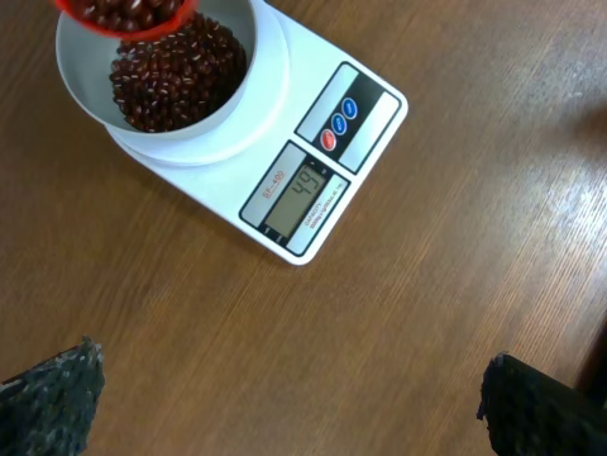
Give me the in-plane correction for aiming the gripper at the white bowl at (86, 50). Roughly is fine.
0.14 metres left, then 0.06 metres up
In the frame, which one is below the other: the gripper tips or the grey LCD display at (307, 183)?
The gripper tips
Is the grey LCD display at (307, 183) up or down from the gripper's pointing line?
Down
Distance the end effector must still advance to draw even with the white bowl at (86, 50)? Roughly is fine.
About 0.21 metres
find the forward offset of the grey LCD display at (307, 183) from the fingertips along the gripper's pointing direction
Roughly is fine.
About 0.21 metres
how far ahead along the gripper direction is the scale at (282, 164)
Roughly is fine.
About 0.22 metres
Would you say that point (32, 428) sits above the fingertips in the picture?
No
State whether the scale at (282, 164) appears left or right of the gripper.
Left
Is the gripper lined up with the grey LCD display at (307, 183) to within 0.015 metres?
No
